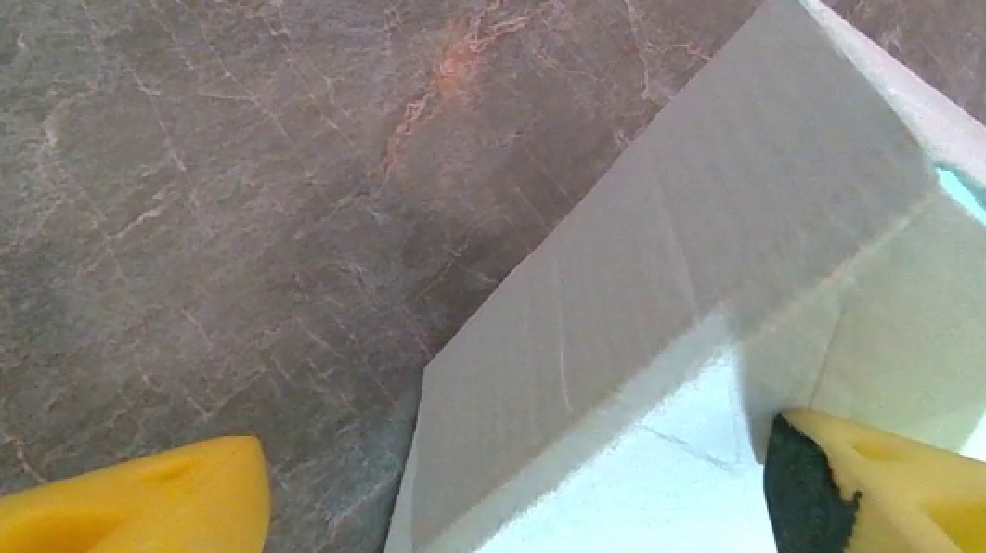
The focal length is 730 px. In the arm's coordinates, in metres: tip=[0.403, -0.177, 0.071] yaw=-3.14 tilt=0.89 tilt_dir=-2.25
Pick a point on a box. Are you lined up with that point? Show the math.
Box: at (702, 271)
Spot straight below the gripper: (332, 413)
Gap right in the picture ≈ 0.017 m
Gap up in the picture ≈ 0.023 m
Picture right, in the arm's axes = (cos(yaw), sin(yaw)) = (cos(-3.14), sin(-3.14)) = (-1.000, -0.002)
Picture up, in the arm's axes = (-sin(yaw), cos(yaw)) = (0.002, -1.000)
Move = gap right × picture right + gap up × picture up = 0.017 × (-1.000, -0.002) + 0.023 × (0.002, -1.000) = (-0.017, -0.023) m
New position = tip + move = (0.403, -0.177) + (-0.017, -0.023) = (0.386, -0.200) m
Length of the move = √((-0.017)² + (-0.023)²) = 0.029 m
Lined up (within 0.02 m)? 0.029 ≥ 0.02, so no
